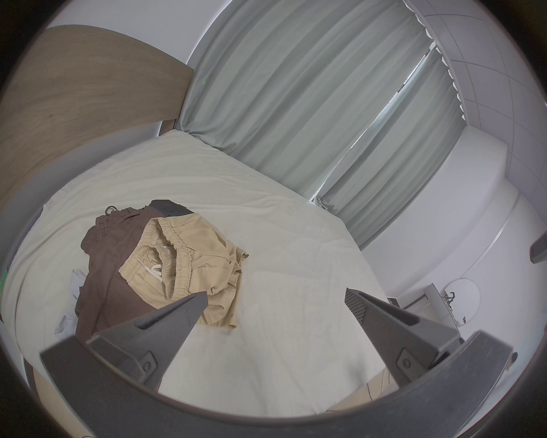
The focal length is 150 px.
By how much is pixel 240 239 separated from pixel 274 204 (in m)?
0.462

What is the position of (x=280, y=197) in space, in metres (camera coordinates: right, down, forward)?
(0.057, -0.167, 1.112)

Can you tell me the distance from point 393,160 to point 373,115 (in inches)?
22.57

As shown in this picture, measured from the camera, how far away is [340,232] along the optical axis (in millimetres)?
1357

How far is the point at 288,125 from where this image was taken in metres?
1.062

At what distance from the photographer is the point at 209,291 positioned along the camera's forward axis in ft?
0.788

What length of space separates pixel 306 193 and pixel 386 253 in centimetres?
152.7

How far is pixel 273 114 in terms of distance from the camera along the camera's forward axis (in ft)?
3.359

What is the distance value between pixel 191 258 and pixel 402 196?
2.290 metres

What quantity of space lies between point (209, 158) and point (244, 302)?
891mm

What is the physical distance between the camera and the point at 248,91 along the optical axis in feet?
2.822

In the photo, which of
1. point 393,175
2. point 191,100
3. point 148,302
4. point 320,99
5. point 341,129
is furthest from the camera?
point 393,175

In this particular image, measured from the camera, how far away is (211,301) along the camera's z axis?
29.3 centimetres

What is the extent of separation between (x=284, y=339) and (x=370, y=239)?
7.217 ft

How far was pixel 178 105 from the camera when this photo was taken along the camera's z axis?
783 mm

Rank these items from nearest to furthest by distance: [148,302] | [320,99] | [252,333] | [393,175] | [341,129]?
[148,302] < [252,333] < [320,99] < [341,129] < [393,175]

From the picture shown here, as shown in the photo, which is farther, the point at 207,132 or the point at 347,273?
the point at 207,132

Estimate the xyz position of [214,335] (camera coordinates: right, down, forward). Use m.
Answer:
(-0.138, 0.270, 0.275)

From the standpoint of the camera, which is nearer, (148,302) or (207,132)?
(148,302)

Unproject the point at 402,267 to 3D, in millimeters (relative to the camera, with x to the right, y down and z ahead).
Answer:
(1772, 661, 1560)

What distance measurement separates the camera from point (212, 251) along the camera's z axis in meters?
0.303

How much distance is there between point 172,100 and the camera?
67.8cm

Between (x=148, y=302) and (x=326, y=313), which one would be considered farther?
(x=326, y=313)
